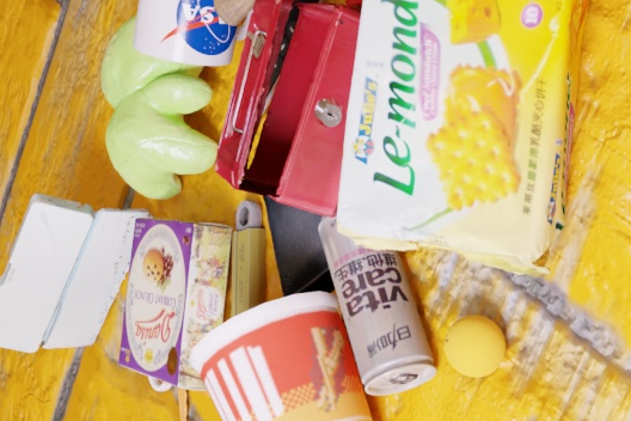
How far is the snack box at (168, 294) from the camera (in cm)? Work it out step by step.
Edges: (182, 221), (166, 384)
Physical size ≈ 15.3 cm
Size in pixels = √((182 - 166)² + (384 - 221)²) = 164 px
Focal length ≈ 1100 px
Depth = focal length × physical size / size in pixels = 1100 × 15.3 / 164 = 102.6 cm
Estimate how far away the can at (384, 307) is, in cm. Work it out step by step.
Edges: (333, 219), (387, 395)
Physical size ≈ 13.5 cm
Size in pixels = √((387 - 333)² + (395 - 219)²) = 184 px
Depth = focal length × physical size / size in pixels = 1100 × 13.5 / 184 = 80.7 cm
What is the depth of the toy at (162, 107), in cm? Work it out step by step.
Edges: (134, 18), (152, 199)
Physical size ≈ 18.1 cm
Size in pixels = √((152 - 134)² + (199 - 18)²) = 182 px
Depth = focal length × physical size / size in pixels = 1100 × 18.1 / 182 = 109.4 cm
